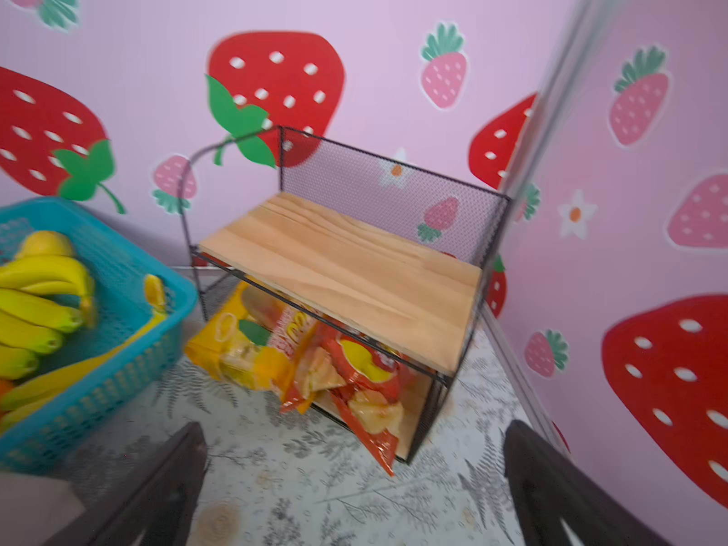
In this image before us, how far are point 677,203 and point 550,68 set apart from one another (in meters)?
0.244

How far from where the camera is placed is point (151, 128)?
41.3cm

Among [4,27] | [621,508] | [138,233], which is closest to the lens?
[621,508]

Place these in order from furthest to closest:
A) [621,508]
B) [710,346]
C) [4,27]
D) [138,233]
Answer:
[138,233], [4,27], [710,346], [621,508]

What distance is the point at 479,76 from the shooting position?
43.0 centimetres

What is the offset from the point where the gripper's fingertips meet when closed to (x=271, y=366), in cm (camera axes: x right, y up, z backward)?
(-9.3, -4.3, -22.3)

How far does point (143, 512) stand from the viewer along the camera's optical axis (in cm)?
6.8

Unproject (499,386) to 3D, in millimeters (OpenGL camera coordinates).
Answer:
(193, -152, -448)

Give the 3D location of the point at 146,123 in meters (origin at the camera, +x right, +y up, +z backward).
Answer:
(-0.301, 0.193, -0.408)

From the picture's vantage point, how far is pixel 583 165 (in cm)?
41.3

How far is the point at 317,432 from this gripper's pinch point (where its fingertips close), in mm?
305

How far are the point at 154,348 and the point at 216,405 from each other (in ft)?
0.318

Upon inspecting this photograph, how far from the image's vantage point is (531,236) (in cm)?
50.9

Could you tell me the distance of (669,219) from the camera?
0.314 m

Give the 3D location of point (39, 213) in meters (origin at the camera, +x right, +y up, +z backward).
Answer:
(-0.482, 0.084, -0.436)

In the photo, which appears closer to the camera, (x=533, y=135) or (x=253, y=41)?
(x=253, y=41)

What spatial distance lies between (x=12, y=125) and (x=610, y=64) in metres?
0.769

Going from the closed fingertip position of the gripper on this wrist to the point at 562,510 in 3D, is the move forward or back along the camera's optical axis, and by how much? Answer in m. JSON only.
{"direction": "back", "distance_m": 0.024}

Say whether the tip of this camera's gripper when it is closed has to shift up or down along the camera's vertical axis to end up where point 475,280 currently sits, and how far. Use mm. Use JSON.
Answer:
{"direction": "up", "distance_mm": 42}

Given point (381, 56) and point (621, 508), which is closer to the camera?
point (621, 508)

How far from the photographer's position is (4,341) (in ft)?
1.117

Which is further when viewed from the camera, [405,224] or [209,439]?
[405,224]

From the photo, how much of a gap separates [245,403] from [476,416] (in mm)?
297

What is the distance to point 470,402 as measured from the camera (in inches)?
16.72

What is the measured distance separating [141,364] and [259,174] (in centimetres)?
29.0

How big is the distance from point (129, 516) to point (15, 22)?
0.538 meters

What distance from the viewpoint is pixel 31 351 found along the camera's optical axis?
32.6cm
